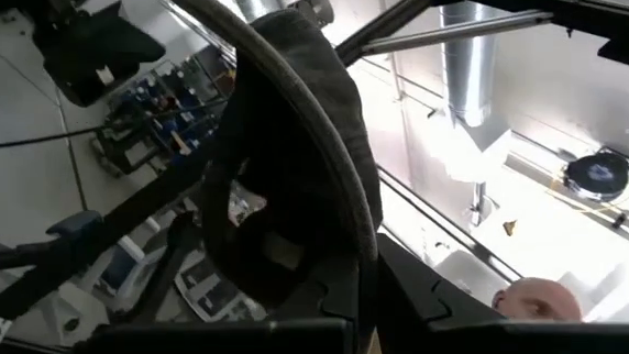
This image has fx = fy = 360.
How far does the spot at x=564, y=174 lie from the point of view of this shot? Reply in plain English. It's roughly 2.26 metres from the lens.
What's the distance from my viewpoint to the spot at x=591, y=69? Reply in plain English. 1.99 metres from the camera.
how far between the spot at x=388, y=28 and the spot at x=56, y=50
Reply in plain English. approx 0.54 metres
